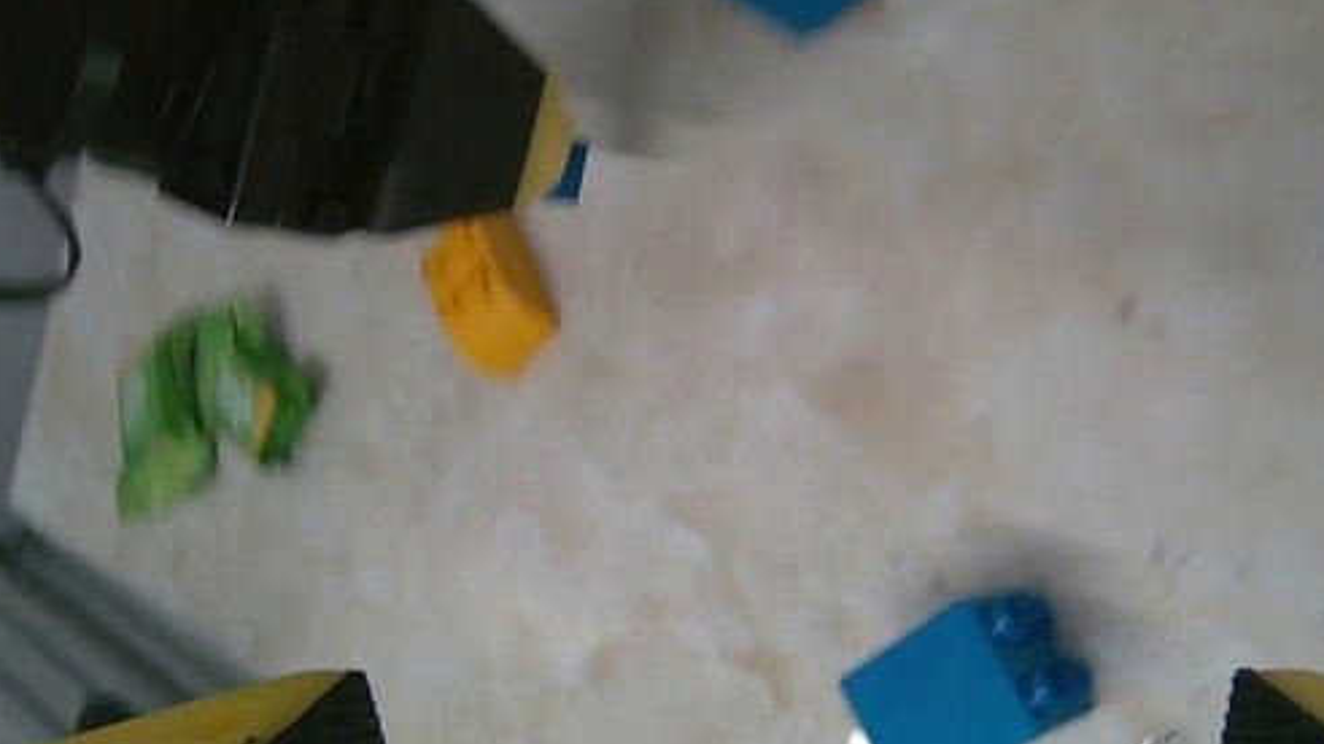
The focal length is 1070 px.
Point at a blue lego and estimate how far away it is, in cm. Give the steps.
Pixel: (964, 691)
Edges: (870, 741), (1052, 640)
Apparent size = sqrt((1052 - 870)**2 + (741 - 640)**2) = 208 px
Physical size ~ 4.6 cm
Depth = focal length * physical size / apparent size = 1070 * 4.6 / 208 = 23.7 cm
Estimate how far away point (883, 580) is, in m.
0.271
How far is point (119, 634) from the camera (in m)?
0.508
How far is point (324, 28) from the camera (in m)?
0.206
